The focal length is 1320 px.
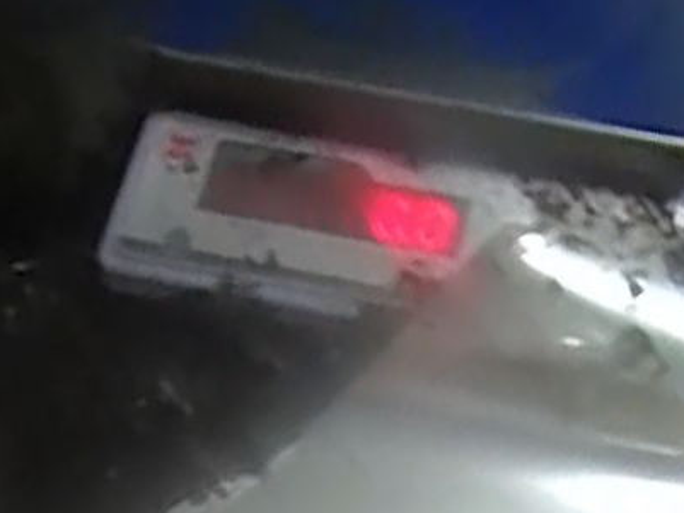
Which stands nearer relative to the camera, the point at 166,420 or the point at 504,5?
the point at 166,420

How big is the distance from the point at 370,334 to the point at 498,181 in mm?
100

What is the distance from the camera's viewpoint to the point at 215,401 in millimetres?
615

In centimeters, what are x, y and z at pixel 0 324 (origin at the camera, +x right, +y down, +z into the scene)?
(-16.6, 3.3, 65.7)

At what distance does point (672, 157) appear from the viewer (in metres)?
0.62

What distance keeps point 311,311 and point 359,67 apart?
0.472ft

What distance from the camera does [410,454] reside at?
58.7 centimetres

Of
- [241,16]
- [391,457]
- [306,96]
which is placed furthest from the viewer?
[241,16]

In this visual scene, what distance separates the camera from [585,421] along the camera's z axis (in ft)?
1.92

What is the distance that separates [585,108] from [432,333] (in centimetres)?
13.1

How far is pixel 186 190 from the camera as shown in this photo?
65.2 cm

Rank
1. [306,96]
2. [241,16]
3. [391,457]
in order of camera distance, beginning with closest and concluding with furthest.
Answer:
[391,457] < [306,96] < [241,16]

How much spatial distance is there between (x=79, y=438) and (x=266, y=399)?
0.09 metres

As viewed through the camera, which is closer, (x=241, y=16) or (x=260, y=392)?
(x=260, y=392)

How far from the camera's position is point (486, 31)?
0.70m

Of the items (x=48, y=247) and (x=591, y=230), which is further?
(x=48, y=247)

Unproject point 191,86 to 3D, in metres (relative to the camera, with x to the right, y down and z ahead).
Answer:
(-0.074, -0.084, 0.660)

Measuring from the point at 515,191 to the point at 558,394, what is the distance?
0.349ft

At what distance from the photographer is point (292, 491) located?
58.8 centimetres

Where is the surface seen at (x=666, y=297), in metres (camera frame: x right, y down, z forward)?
(0.147, 0.019, 0.593)

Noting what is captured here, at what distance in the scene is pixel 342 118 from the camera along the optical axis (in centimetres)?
65.0

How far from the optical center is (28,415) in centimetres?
62.4

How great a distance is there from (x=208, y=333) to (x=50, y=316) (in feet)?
0.28
